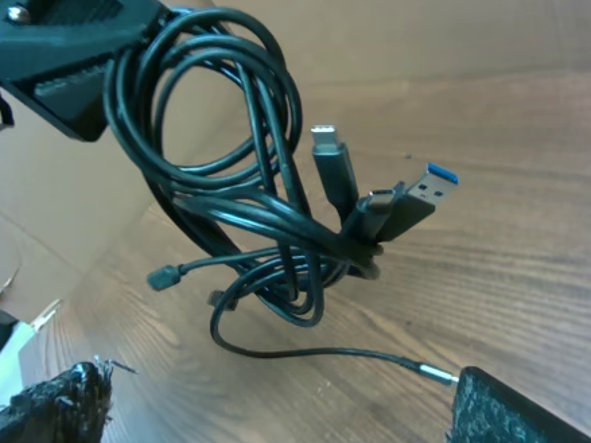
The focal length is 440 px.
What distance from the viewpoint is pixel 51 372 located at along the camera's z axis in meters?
0.751

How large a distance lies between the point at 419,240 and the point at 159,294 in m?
0.443

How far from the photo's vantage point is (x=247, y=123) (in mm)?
988

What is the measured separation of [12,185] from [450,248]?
820 millimetres

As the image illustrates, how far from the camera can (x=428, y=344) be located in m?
0.394

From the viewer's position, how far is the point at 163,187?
0.575 feet

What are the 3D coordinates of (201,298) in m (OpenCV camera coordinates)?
(-0.139, 0.114, 0.642)

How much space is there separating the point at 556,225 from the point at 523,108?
191 millimetres

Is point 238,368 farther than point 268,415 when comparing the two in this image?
Yes

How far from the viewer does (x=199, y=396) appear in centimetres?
51.1

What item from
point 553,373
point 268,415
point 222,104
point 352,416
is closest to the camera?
point 553,373

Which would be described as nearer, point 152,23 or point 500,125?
point 152,23

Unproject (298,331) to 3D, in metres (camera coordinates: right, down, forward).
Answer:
(0.003, 0.125, 0.492)

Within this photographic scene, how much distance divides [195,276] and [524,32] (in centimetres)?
55.8

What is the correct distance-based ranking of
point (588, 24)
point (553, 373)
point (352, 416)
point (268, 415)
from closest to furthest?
point (553, 373), point (352, 416), point (268, 415), point (588, 24)

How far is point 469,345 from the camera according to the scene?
37.3 centimetres

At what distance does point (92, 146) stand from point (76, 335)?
39.2 centimetres

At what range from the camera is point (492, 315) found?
0.379 meters

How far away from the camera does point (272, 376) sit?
0.470m

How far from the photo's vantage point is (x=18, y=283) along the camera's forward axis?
87.6 cm

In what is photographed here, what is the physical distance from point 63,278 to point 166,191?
34.91 inches

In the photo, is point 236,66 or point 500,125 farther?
point 500,125

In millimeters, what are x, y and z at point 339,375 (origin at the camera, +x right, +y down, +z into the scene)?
(43, 150, 424)
